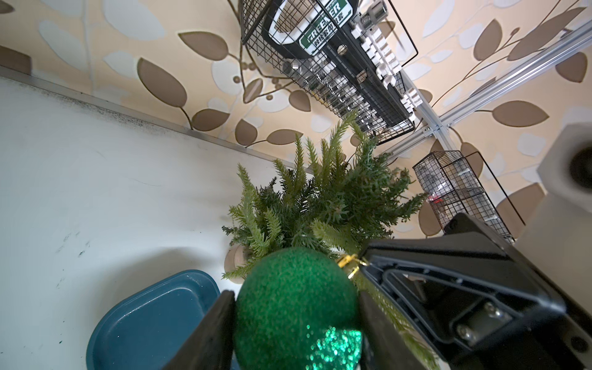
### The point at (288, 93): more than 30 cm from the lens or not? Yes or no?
Yes.

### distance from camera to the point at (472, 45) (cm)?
It's about 50.3 cm away.

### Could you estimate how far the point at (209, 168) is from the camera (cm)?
Depth: 52.7 cm.

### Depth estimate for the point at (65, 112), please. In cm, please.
I'd estimate 38.0 cm.

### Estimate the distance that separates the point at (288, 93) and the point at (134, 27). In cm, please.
The distance is about 31.2 cm.

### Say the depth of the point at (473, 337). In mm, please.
124 mm.

